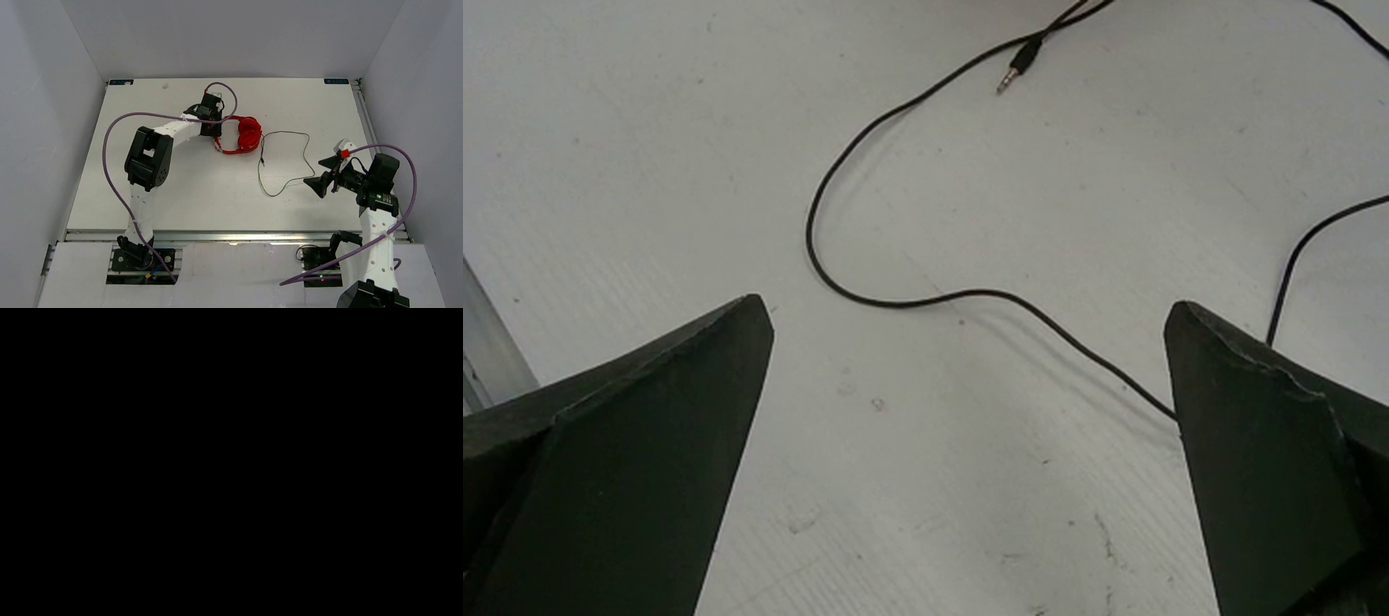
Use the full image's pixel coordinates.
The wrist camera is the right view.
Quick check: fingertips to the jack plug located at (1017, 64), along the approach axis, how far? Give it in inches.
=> 8.4
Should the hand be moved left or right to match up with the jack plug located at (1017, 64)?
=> right
